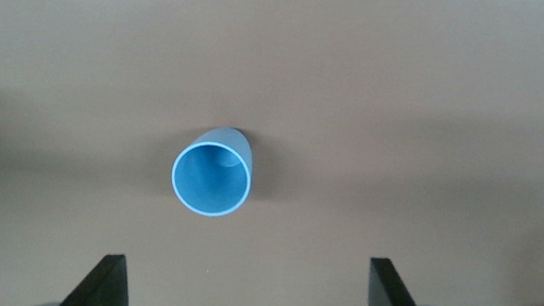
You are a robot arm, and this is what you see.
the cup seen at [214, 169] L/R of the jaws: left
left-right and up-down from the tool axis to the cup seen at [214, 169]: left: 6.4 centimeters and down: 4.1 centimeters
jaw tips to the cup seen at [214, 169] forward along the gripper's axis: 32.9 centimeters
